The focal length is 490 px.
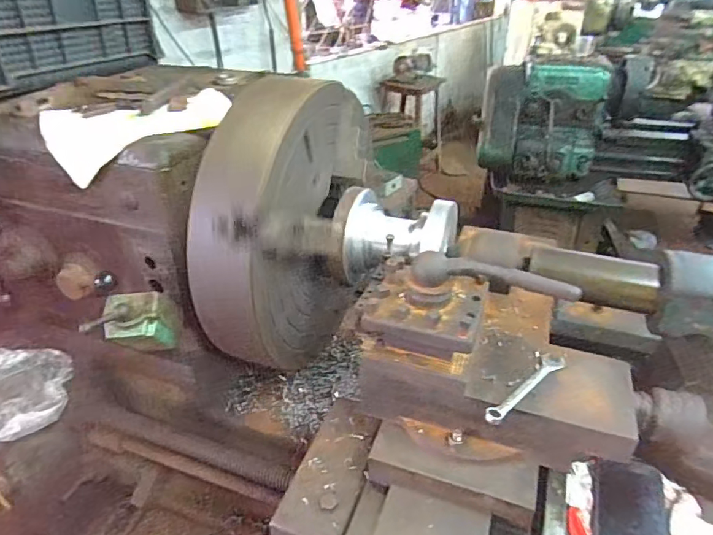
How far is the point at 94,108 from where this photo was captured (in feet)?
2.76

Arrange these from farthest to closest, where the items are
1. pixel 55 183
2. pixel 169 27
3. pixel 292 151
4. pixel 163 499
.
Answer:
pixel 169 27 → pixel 163 499 → pixel 55 183 → pixel 292 151

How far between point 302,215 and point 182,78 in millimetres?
541

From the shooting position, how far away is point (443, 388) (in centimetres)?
61.7

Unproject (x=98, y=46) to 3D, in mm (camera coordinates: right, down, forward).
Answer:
(-530, -453, 1014)

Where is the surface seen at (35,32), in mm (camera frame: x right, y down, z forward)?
(-585, -428, 899)

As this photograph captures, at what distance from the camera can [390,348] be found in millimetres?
639

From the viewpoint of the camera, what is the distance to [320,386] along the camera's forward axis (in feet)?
3.27

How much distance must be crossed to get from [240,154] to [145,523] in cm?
86.2

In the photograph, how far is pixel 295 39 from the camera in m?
1.05

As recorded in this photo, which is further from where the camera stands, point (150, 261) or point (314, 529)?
point (150, 261)

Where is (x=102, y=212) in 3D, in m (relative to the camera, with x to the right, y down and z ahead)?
(-0.417, -0.090, 0.809)

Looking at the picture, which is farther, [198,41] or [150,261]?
[198,41]

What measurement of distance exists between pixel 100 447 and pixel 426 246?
2.487ft

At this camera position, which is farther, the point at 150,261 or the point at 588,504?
the point at 150,261

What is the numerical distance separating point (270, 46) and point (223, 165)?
215.9 centimetres

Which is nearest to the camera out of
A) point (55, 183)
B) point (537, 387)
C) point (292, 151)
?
point (537, 387)

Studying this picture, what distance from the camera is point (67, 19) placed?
0.96m

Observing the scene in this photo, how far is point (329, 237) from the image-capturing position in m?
0.73

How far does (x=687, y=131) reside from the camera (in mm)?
2188

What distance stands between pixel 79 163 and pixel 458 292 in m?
0.61

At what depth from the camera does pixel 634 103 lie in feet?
7.38

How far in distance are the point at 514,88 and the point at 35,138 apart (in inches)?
78.09
